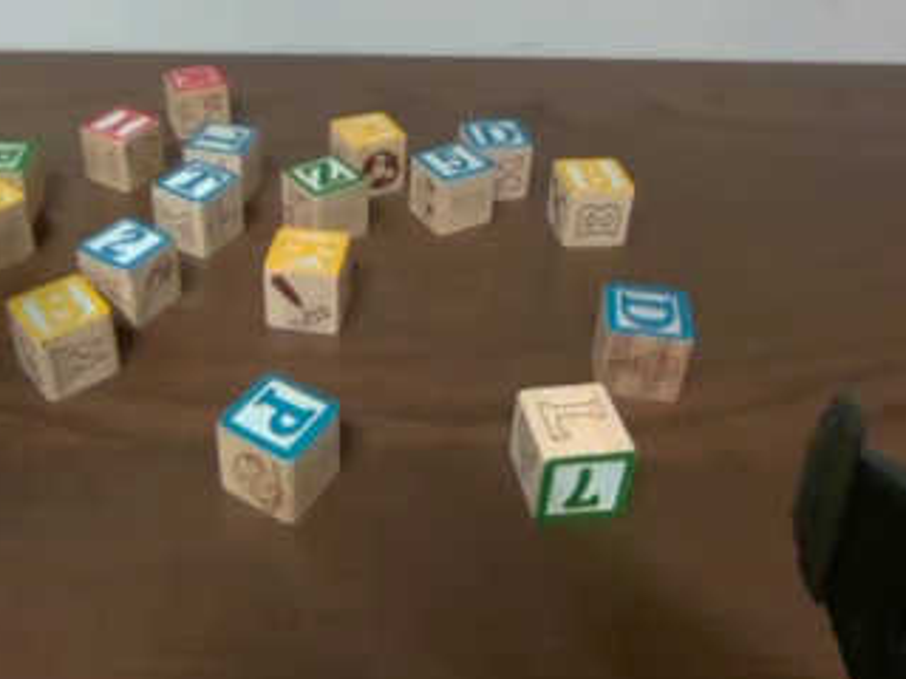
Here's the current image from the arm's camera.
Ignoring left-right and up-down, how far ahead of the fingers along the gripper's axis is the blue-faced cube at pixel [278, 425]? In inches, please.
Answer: 6.5 in
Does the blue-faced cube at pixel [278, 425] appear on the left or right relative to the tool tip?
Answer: left
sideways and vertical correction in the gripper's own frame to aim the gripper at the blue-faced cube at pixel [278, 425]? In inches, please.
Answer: 0.7 in left, 4.5 in down
